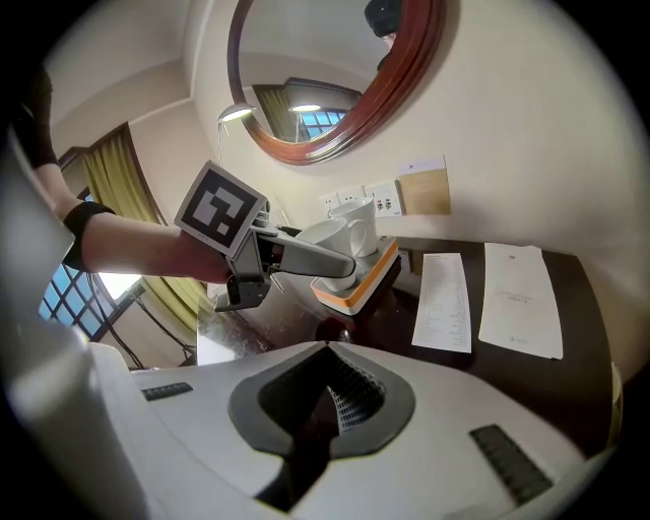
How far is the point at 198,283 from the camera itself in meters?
1.029

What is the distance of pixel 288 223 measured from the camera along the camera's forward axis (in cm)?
77.2

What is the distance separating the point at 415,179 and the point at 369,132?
13.9cm

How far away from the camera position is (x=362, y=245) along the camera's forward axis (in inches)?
10.79

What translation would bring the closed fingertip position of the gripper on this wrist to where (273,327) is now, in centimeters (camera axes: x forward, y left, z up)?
(17.4, 9.9, -7.6)

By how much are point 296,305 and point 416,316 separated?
0.228 meters

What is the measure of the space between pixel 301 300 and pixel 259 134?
643 mm

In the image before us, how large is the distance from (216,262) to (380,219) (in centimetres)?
38.1

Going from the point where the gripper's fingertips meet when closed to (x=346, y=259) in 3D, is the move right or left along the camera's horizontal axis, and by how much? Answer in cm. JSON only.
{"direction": "right", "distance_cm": 2.9}

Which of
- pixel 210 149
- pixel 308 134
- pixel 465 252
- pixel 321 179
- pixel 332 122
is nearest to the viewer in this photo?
pixel 465 252

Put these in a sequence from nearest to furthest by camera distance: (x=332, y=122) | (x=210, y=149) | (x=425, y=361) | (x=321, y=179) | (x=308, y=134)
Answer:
(x=425, y=361)
(x=332, y=122)
(x=308, y=134)
(x=321, y=179)
(x=210, y=149)

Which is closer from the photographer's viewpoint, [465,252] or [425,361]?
[425,361]

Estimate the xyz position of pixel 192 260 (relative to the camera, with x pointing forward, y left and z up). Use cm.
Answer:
(13.6, 14.8, 0.3)

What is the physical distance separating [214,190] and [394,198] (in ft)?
1.143

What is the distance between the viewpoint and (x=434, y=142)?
20.3cm

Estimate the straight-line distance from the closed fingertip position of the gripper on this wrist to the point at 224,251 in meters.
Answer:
0.106

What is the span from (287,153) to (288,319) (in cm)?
50.5

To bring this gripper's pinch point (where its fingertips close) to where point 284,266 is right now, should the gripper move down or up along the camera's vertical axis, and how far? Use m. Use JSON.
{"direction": "up", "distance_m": 0.049}

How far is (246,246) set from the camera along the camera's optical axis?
0.130 meters

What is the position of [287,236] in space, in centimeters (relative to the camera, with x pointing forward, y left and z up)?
(15.7, 4.2, 2.8)

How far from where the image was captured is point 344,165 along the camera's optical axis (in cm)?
36.5

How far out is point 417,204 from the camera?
0.300 meters

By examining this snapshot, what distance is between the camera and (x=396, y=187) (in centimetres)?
30.8

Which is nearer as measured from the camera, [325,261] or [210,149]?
[325,261]

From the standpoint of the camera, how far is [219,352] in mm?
267

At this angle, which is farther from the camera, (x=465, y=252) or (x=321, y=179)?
(x=321, y=179)

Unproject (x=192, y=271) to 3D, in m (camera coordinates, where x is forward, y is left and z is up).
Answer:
(0.140, 0.153, -0.010)
